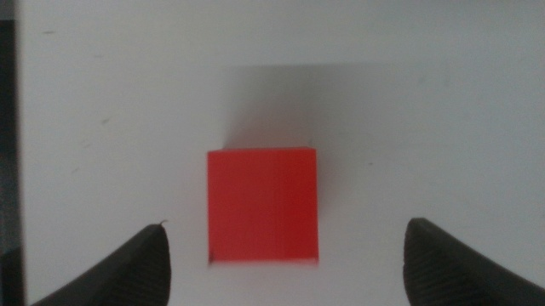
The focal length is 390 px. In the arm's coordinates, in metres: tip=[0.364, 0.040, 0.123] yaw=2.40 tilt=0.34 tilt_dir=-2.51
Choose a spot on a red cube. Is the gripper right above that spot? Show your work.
Red cube: at (263, 204)
Where the gripper would land: (273, 216)
Offset right in the picture ≈ -0.005 m
Offset up in the picture ≈ 0.005 m
Picture right, in the arm's axes = (cos(yaw), sin(yaw)) = (cos(2.40), sin(2.40)) = (-0.737, 0.675)
Picture up, in the arm's axes = (-sin(yaw), cos(yaw)) = (-0.675, -0.737)
Move = offset right × picture right + offset up × picture up = -0.005 × (-0.737, 0.675) + 0.005 × (-0.675, -0.737) = (0.000, -0.007) m
Target = tip + move = (0.364, 0.040) + (0.000, -0.007) = (0.364, 0.033) m
Distance to move = √(0.000² + (-0.007)²) = 0.007 m
Lined up (within 0.02 m)? 0.007 < 0.02, so yes
